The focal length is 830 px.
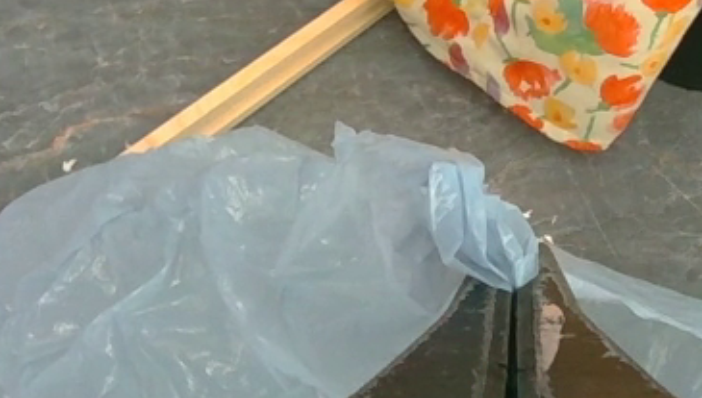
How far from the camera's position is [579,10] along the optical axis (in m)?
0.49

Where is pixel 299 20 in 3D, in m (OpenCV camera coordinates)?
(-0.038, -0.141, 0.669)

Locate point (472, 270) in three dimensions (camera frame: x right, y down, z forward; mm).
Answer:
(18, 10, 122)

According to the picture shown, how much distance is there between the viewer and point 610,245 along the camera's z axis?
23.77 inches

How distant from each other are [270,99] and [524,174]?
0.20m

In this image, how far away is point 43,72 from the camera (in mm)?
628

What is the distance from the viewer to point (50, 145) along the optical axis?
1.983ft

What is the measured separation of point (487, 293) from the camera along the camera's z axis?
11.6 cm

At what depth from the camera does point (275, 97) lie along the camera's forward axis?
63.6 cm

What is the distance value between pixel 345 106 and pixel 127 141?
0.15 meters

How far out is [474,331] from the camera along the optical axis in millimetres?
101

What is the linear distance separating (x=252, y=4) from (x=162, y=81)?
0.10 meters

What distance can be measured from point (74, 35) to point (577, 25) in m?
0.36

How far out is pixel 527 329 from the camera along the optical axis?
0.10 meters

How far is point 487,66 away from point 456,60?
26mm

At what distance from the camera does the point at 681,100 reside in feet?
2.19

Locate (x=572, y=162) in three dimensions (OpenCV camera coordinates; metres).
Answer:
(0.173, -0.028, 0.633)
